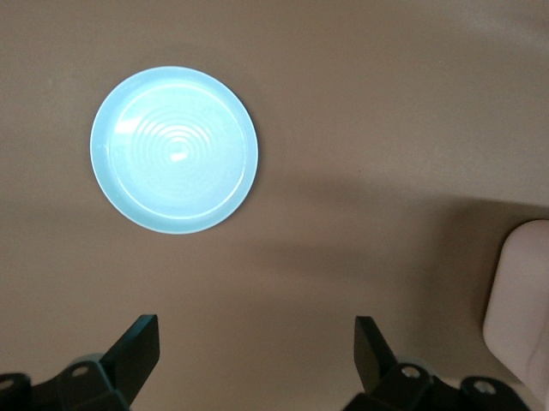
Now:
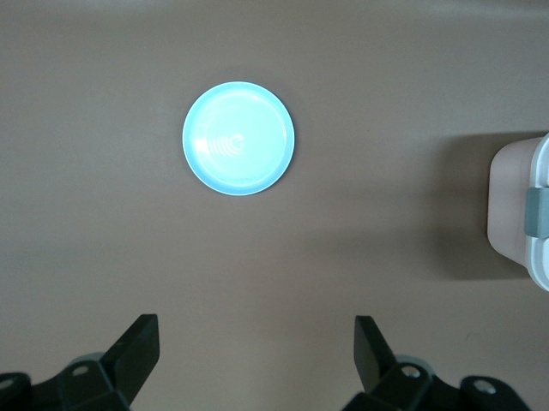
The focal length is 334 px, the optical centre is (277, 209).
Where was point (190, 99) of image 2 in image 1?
[114, 80]
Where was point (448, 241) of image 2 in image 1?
[433, 329]
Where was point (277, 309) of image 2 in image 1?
[197, 388]
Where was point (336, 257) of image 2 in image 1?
[288, 330]
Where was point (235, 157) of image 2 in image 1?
[168, 175]
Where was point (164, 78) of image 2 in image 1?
[77, 39]
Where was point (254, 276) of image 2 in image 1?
[172, 340]
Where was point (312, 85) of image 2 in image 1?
[295, 94]
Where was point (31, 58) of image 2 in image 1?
out of view
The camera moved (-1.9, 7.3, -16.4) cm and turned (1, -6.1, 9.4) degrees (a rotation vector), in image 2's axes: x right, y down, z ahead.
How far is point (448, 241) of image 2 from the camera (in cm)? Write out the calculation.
Same point in image 1: (433, 329)
Lens distortion: small
Without the rotation = (433, 329) rotated by (-1, 6.1, -9.4) degrees = (500, 311)
Disparity in y = 311 − 241 = 70 px
Pixels from centre = 311 − 209 = 102 px
Depth = (focal length × move down − pixels from centre × move ahead) ÷ disparity = (334 × 7.3 − 102 × (-16.4)) ÷ 70 = (2438.2 − (-1672.8)) ÷ 70 = 4111 ÷ 70 = 58.7 cm
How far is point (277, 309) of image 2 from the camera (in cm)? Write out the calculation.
Same point in image 1: (197, 388)
Lens distortion: small
Without the rotation = (197, 388) rotated by (-1, 6.1, -9.4) degrees = (263, 401)
Disparity in y = 401 − 309 = 92 px
Pixels from centre = 401 − 209 = 192 px
Depth = (focal length × move down − pixels from centre × move ahead) ÷ disparity = (334 × 7.3 − 192 × (-16.4)) ÷ 92 = (2438.2 − (-3148.8)) ÷ 92 = 5587 ÷ 92 = 60.7 cm
